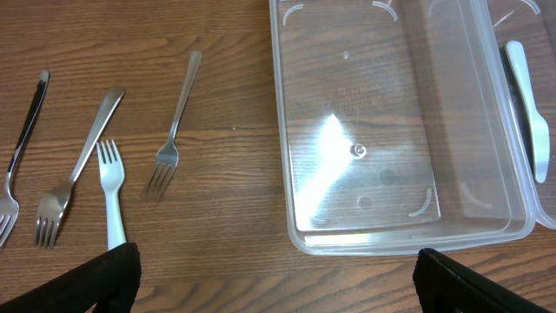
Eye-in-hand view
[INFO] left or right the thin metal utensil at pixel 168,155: Left
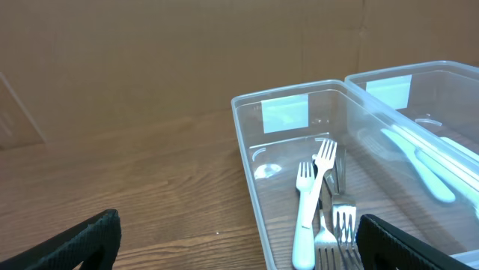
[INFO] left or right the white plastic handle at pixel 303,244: Right
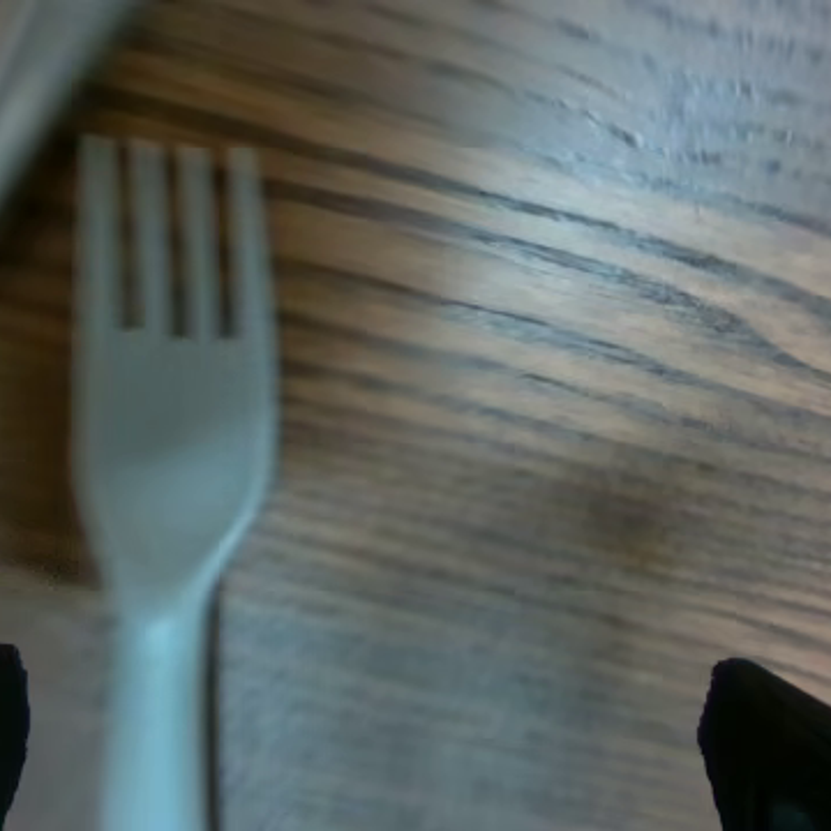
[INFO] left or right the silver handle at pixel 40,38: Left
